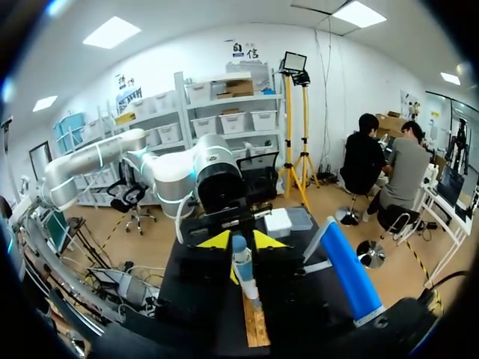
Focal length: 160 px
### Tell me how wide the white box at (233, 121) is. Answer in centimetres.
about 25.3 centimetres

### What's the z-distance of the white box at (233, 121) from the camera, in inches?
about 66.9 inches

